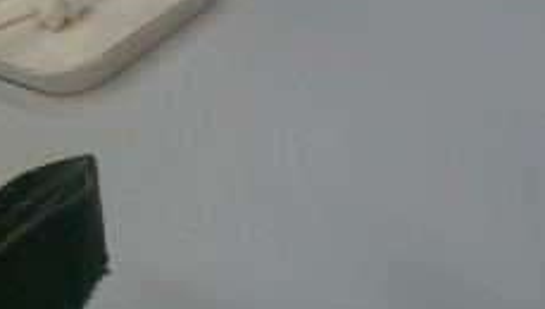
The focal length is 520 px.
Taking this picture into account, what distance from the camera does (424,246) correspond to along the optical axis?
193 mm

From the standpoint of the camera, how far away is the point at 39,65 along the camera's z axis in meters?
0.302

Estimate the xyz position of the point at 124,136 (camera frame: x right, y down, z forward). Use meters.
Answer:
(-0.070, -0.009, 0.251)

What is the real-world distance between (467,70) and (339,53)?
72mm

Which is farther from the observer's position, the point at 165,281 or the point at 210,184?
the point at 210,184

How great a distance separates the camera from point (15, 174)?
237 millimetres

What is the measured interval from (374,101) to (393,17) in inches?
3.60

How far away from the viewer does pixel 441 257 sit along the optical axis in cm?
18.8

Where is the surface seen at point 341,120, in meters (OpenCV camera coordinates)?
(0.034, -0.017, 0.251)

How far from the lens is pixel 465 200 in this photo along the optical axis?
0.208 metres

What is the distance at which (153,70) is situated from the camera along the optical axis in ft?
0.966

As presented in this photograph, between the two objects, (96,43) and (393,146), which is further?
(96,43)

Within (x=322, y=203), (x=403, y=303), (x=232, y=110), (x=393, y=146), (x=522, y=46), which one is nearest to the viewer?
(x=403, y=303)

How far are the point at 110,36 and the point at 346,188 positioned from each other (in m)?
0.187

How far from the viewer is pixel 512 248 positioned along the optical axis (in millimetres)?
189

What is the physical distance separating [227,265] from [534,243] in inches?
4.55

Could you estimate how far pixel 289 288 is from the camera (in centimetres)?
18.3

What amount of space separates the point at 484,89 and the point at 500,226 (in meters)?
0.094

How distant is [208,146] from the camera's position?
0.243 m

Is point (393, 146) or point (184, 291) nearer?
point (184, 291)

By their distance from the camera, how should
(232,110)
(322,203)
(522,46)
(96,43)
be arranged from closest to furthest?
(322,203)
(232,110)
(522,46)
(96,43)

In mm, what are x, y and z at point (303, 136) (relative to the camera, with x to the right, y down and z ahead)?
(15, -8, 244)

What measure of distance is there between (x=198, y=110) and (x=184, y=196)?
0.060 m
